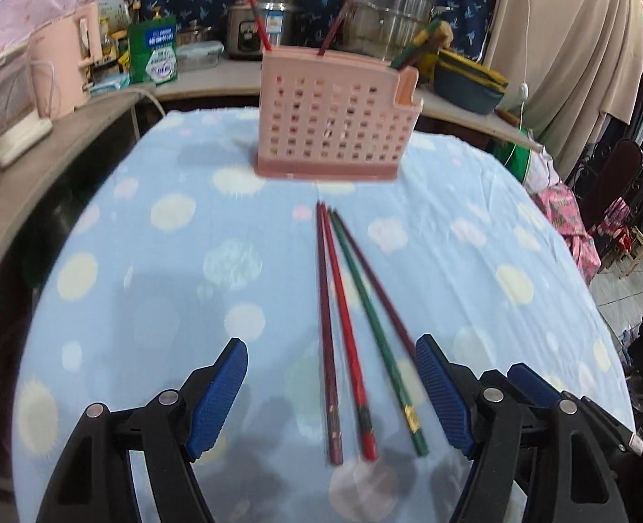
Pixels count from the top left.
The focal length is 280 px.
Depth of the green box near 154,53 from the viewer? A rough figure will do.
Answer:
0.43 metres
Does the curved counter near 219,78 appear deeper in the image than the rice cooker near 287,36? Reply YES or NO.
Answer:
NO
By how much does the camera's distance to the point at 239,45 exceed its distance to the point at 303,340? A rough figure will do.
Answer:
0.44 metres
camera to the pink perforated utensil holder near 336,117 distance pls
A rough figure will do.
Answer:
0.27 metres
How far off is the point at 222,232 from whoever took this picture? A rough figure will do.
Answer:
0.25 metres
Find the depth of the point at 233,305. A rough figure will do.
Answer:
0.21 metres
Is the point at 211,451 more distant from the camera than 0.2 metres? Reply YES or NO.
Answer:
NO
Answer this for the image: the point at 245,192 closer to the camera than the point at 244,35? Reply YES or NO.
Answer:
YES
